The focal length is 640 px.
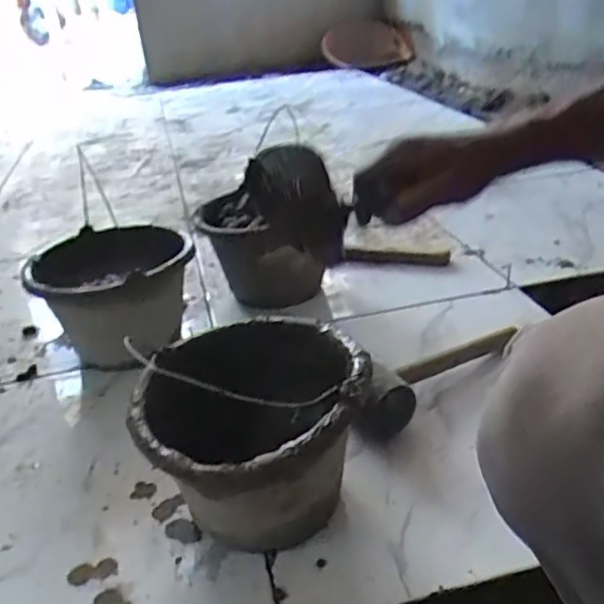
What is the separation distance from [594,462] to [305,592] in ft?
1.379

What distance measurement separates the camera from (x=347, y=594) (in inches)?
22.65

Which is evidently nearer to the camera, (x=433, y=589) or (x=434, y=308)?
(x=433, y=589)

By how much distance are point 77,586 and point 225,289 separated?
0.637 m

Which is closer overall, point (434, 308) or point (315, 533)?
point (315, 533)

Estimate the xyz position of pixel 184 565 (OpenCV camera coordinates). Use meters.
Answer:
(-0.113, 0.253, 0.614)

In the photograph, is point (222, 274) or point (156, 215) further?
point (156, 215)

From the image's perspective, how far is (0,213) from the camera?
1617mm

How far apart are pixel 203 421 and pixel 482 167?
36.4 cm

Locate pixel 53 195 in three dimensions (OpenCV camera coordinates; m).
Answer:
(-0.679, -0.292, 1.746)

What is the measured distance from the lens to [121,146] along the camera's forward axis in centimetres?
210.5

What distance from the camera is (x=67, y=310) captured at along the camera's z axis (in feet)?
2.824

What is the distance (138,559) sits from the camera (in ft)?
2.061

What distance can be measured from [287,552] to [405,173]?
14.70 inches

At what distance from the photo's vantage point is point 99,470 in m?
0.741

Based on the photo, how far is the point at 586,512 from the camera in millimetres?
232

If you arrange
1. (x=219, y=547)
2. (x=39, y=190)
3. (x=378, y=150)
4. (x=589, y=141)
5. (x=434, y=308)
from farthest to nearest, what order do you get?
(x=378, y=150) > (x=39, y=190) > (x=434, y=308) > (x=219, y=547) > (x=589, y=141)

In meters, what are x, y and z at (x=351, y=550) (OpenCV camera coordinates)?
(0.048, 0.240, 0.616)

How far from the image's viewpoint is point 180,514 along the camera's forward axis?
2.193ft

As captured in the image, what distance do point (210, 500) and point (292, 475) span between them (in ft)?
0.242

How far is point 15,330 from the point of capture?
1.075 meters

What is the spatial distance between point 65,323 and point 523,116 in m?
2.042

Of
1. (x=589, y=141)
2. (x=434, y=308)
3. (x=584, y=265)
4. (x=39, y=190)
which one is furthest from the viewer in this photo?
(x=39, y=190)
